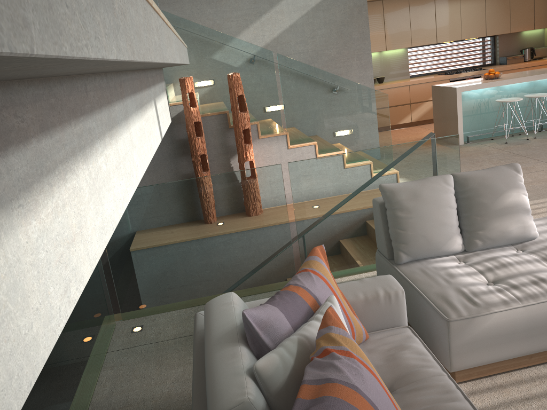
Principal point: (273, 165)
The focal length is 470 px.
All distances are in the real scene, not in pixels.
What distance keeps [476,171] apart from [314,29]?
13.8ft

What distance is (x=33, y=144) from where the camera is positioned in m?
1.10

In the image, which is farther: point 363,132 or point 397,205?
point 363,132

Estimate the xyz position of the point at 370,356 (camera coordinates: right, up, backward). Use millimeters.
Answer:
(428, -845, -2082)

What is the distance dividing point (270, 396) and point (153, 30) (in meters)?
1.19

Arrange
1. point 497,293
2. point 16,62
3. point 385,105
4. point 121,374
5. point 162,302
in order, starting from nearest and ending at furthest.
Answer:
point 16,62
point 497,293
point 121,374
point 162,302
point 385,105

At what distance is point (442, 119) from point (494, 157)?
4.94 feet

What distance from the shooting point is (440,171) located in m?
3.62

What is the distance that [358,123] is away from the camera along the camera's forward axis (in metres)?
5.66

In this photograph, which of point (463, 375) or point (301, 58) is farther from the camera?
point (301, 58)

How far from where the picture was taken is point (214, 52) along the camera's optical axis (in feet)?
17.2

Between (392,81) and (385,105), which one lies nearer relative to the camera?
(385,105)

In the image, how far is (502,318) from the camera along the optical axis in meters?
2.31

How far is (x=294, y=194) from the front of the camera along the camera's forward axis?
3486 millimetres

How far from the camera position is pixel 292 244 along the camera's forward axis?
17.0ft

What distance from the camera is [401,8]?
9.06m

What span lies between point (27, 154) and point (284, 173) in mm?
4561

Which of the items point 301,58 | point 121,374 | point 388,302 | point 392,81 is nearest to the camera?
point 388,302

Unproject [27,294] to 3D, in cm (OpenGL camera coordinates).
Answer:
(-49, -26, -94)

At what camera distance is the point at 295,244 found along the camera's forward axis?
5.18 meters

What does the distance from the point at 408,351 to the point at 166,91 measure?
390 centimetres

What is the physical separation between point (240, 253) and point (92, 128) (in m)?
2.05

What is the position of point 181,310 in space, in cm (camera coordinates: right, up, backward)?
(-68, -108, -352)
